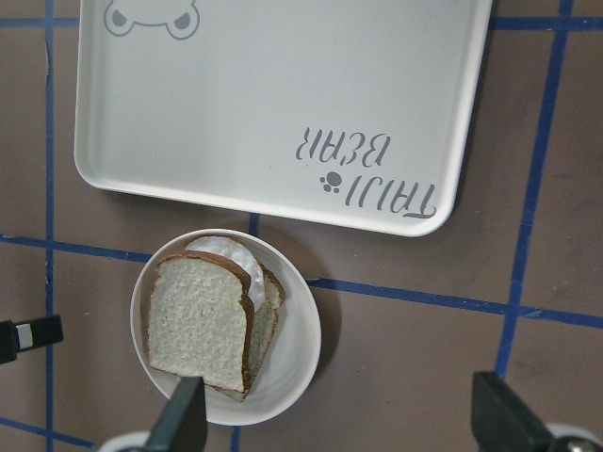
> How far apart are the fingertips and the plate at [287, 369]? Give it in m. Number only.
0.293
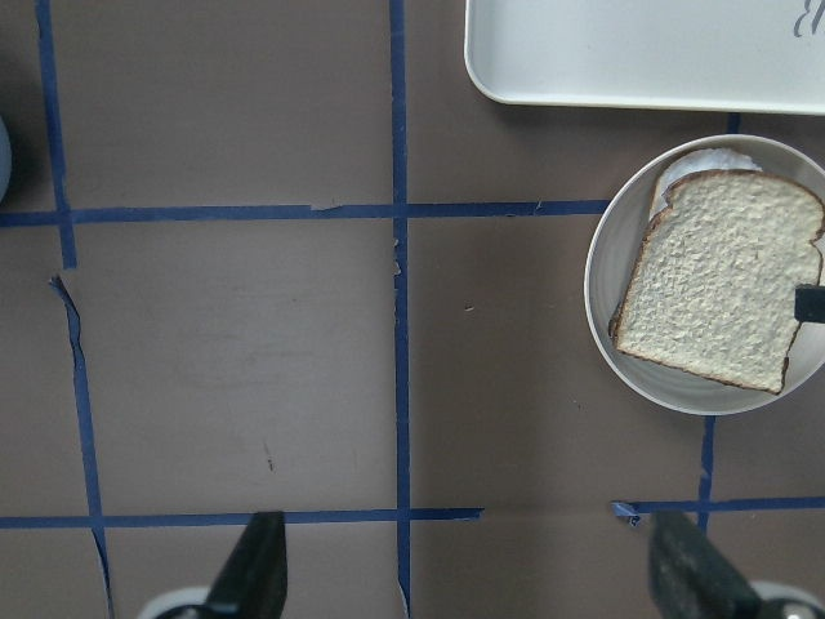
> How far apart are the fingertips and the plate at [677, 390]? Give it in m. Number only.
0.344
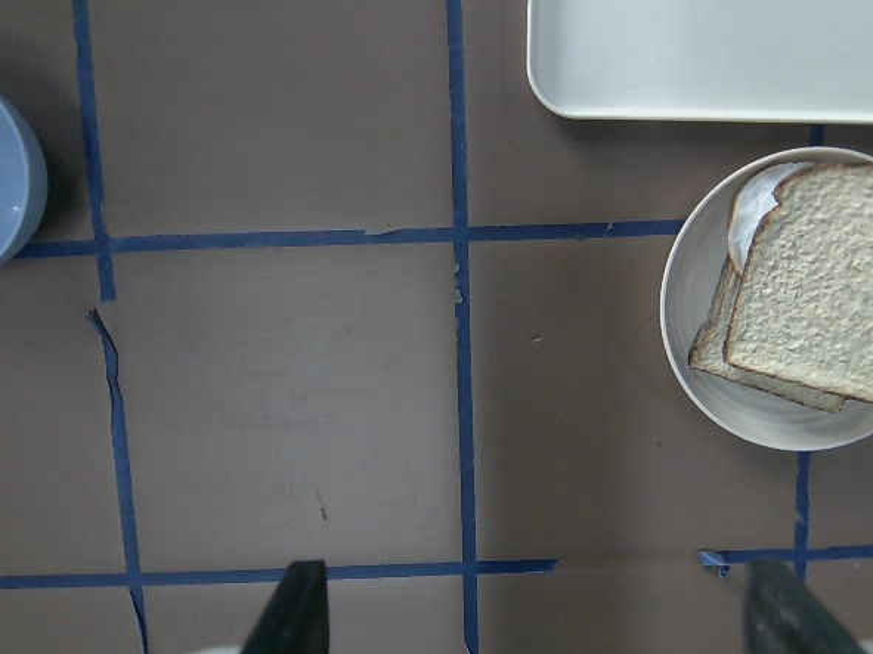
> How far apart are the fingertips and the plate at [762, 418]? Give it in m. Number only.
0.364
